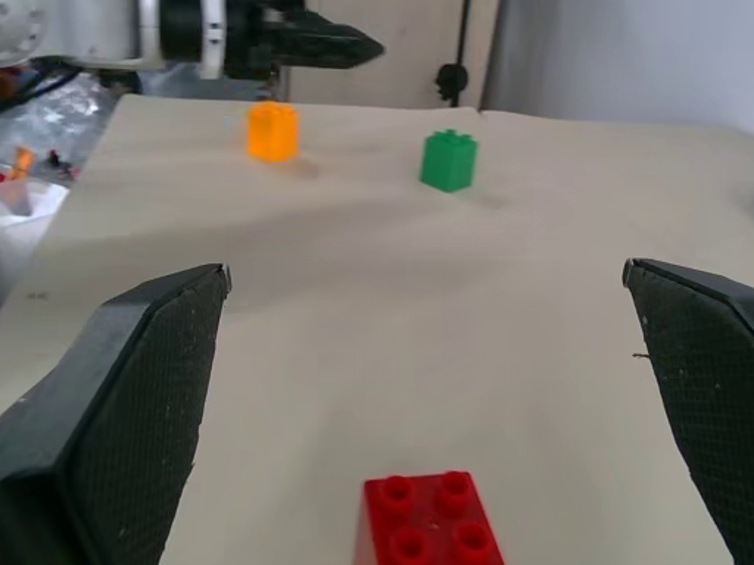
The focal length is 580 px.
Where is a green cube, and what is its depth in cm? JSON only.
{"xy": [449, 155], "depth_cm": 47.8}
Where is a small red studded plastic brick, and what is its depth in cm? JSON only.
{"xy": [423, 530], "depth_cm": 14.4}
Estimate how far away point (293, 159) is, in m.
0.514
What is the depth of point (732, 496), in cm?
7.2
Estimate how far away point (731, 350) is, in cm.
7.2
